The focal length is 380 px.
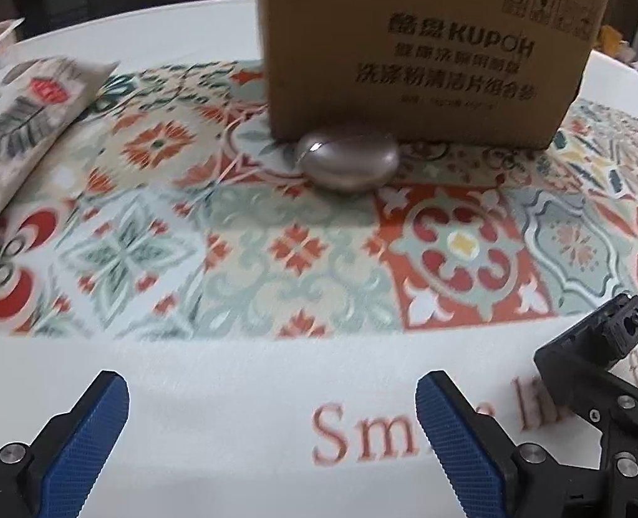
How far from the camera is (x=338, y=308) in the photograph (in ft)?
0.57

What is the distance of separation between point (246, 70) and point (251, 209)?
7.34 inches

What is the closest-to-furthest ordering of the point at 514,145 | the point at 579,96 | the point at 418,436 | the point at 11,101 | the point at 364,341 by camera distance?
the point at 418,436 < the point at 364,341 < the point at 11,101 < the point at 514,145 < the point at 579,96

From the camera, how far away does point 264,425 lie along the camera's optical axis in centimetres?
14.0

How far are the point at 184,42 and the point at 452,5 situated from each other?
1.063 feet

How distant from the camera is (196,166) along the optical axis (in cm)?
23.0

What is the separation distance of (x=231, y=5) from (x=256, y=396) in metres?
0.56

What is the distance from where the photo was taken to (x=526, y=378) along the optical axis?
6.22 inches

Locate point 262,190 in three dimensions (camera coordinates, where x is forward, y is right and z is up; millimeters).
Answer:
(219, -32, 40)

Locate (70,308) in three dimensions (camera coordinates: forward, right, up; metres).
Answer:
(0.162, -0.124, -0.024)

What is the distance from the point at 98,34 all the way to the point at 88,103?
0.872 ft

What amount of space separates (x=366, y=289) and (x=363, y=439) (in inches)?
2.80

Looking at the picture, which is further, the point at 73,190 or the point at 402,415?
the point at 73,190

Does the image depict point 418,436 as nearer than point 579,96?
Yes

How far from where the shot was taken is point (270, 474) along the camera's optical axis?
0.13 metres

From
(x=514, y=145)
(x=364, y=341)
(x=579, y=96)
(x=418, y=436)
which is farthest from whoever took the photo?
(x=579, y=96)

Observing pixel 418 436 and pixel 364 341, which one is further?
pixel 364 341

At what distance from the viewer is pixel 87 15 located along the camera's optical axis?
51.6 centimetres

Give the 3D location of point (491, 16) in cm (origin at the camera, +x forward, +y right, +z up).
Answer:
(17.8, 10.7, 14.3)

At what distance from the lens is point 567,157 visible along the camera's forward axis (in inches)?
11.02

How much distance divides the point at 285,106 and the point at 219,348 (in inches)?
5.83

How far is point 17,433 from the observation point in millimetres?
119

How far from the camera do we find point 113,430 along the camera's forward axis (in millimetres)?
91
